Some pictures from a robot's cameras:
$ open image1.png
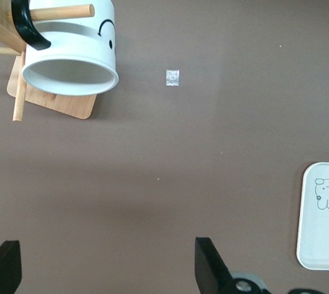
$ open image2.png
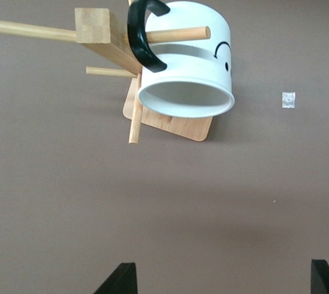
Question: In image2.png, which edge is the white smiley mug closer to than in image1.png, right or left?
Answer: Right.

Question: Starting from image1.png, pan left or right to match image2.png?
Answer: Left.

